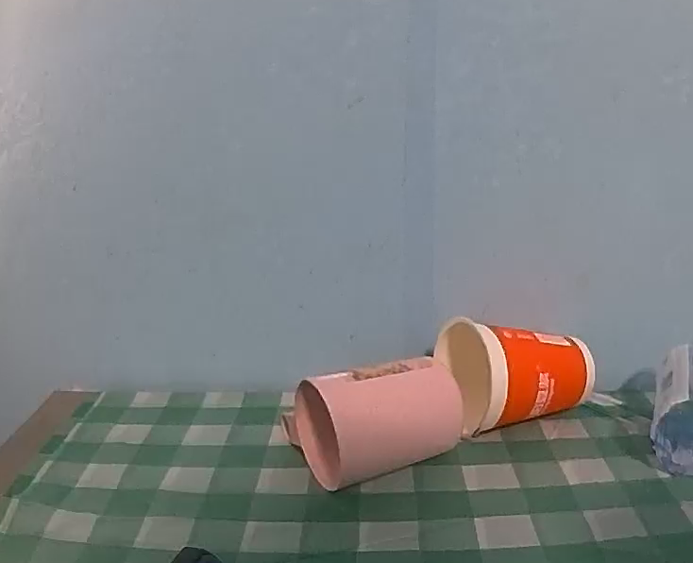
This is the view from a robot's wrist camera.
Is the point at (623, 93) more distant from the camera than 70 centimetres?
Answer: no
